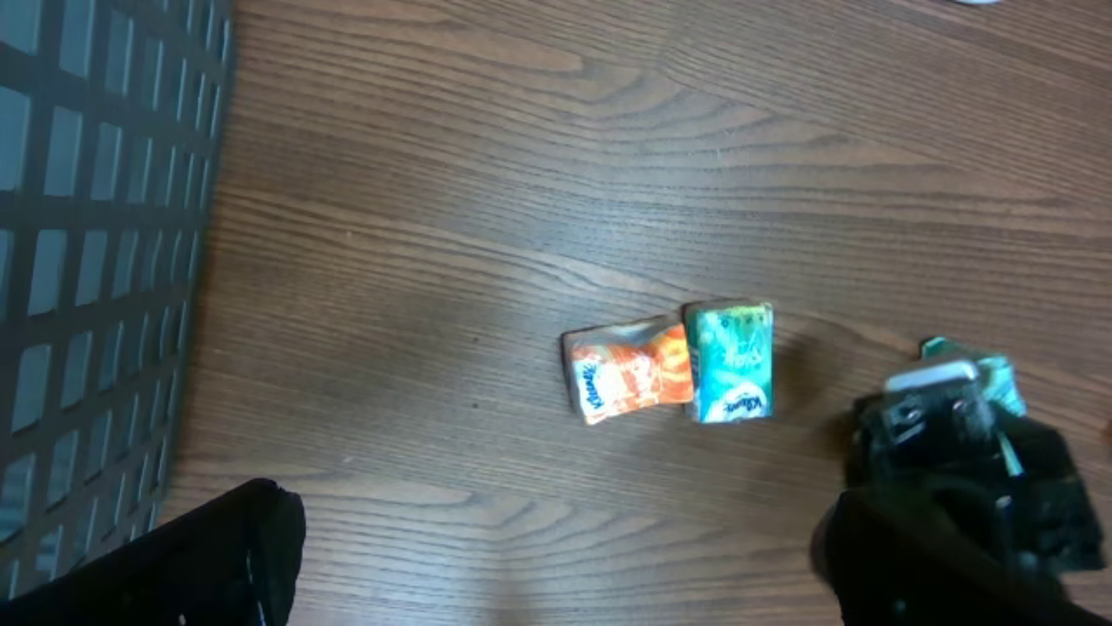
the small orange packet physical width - 74 mm
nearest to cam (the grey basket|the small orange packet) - the grey basket
